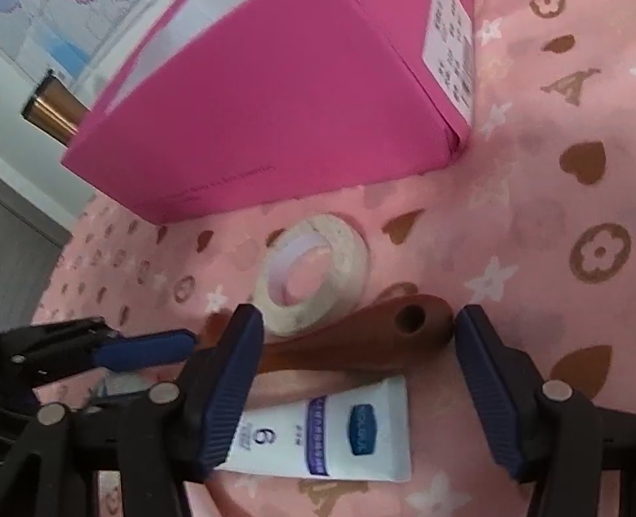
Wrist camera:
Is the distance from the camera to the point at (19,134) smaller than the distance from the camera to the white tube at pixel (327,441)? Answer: No.
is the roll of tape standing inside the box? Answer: No, it's out on the cloth.
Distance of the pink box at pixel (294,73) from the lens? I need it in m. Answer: 0.135 metres.
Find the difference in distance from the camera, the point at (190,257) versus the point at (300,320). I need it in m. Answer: 0.106 metres.
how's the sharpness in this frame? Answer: Rather soft, with fine print hard to read.
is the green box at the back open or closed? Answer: The box at the back is bright pink, not green.
